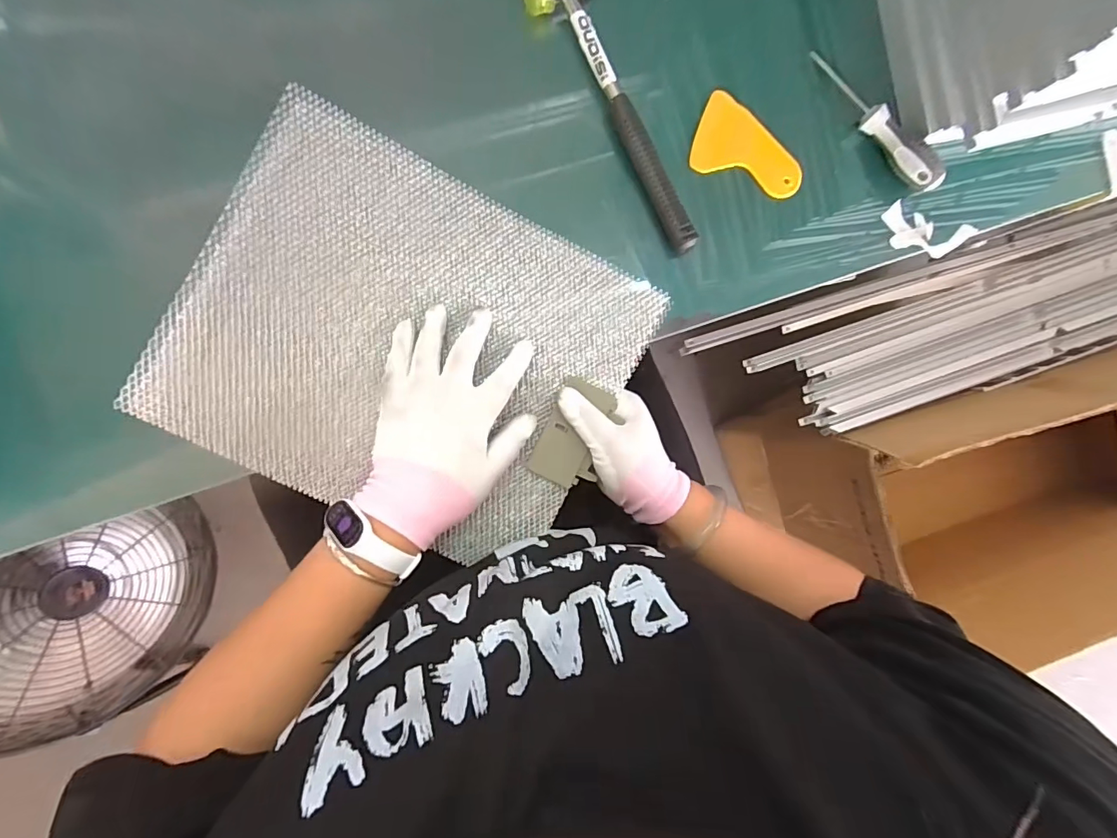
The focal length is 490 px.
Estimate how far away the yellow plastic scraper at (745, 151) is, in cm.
43.2
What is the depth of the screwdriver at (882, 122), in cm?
42.8
